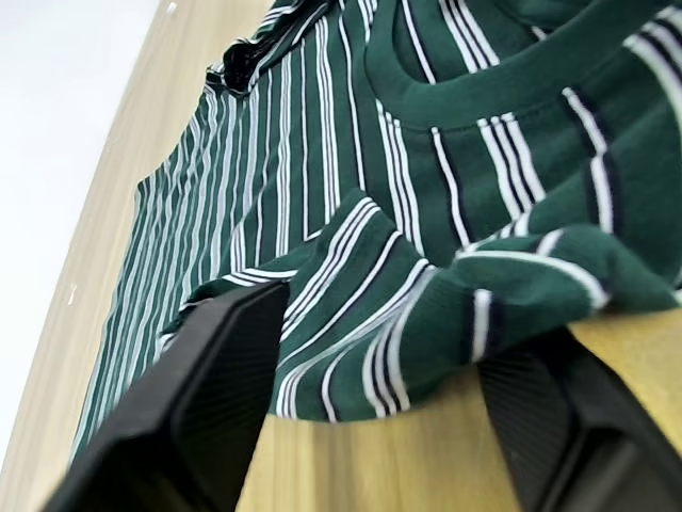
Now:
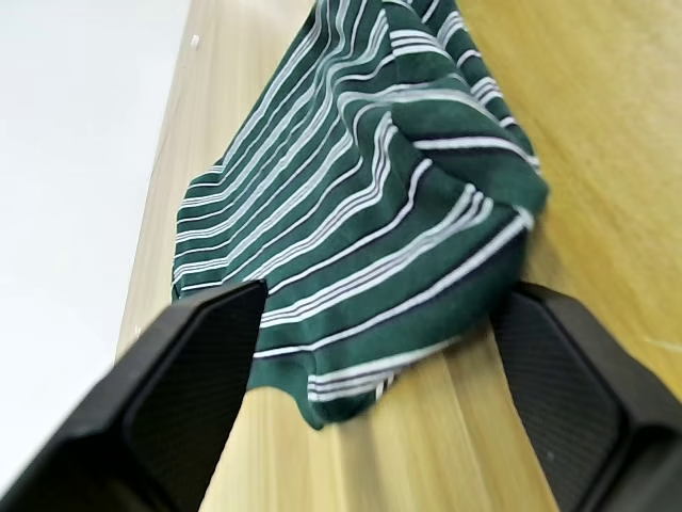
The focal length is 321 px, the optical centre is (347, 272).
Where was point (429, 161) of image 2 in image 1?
moved
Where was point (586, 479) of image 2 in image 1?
on the gripper
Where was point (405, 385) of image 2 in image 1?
moved
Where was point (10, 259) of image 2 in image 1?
out of view
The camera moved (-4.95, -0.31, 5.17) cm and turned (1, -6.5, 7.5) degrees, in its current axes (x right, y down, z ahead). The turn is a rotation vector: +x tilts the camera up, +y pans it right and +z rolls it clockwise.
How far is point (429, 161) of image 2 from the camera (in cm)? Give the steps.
Match in image 1: it moved, so can't triangulate
Depth: about 10.8 cm
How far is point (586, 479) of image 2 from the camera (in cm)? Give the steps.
Match in image 1: it moves with the camera, so can't triangulate
Depth: about 5.4 cm
